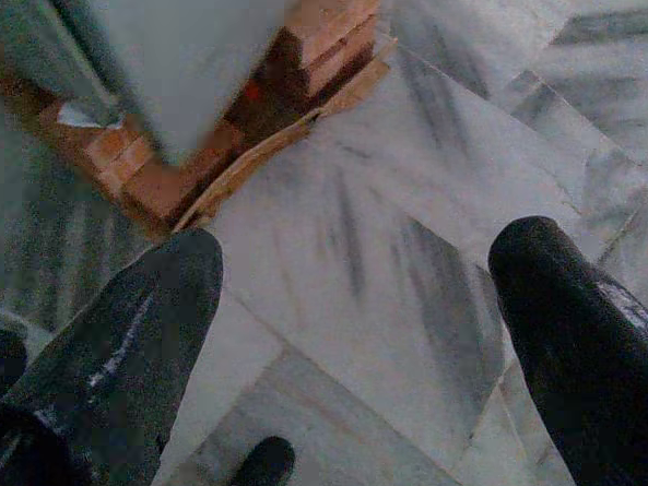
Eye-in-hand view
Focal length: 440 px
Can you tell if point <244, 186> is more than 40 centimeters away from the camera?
yes
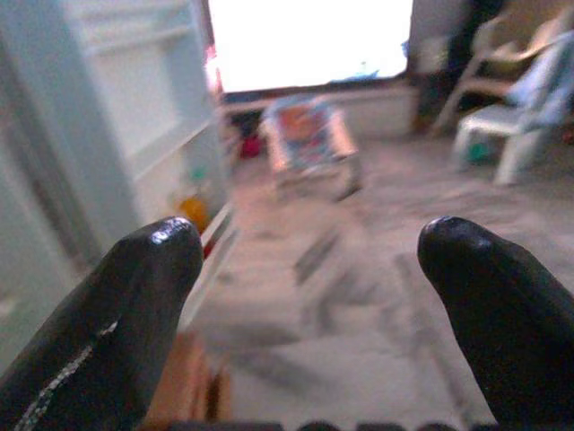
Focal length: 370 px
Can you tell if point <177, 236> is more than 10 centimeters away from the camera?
no
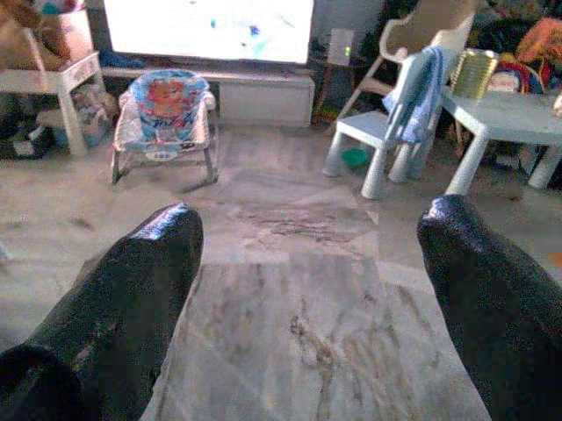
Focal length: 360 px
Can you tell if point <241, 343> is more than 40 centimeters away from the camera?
yes
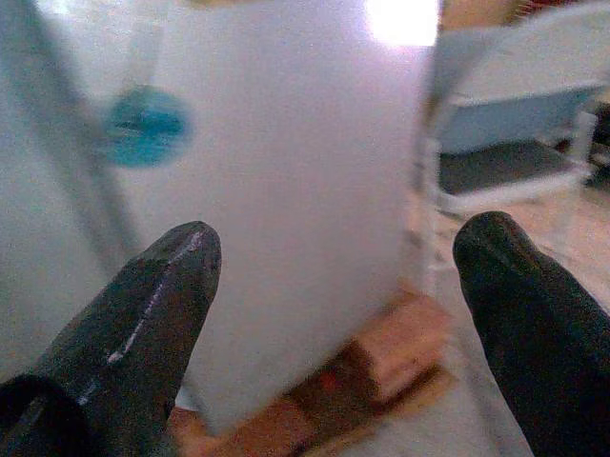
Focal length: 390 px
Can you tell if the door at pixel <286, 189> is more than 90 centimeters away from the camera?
no
